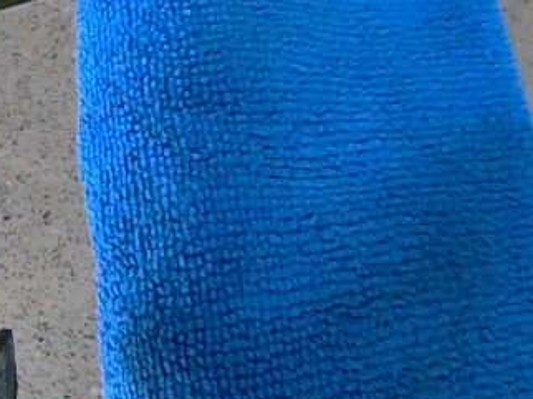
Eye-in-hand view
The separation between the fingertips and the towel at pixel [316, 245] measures 1 in.
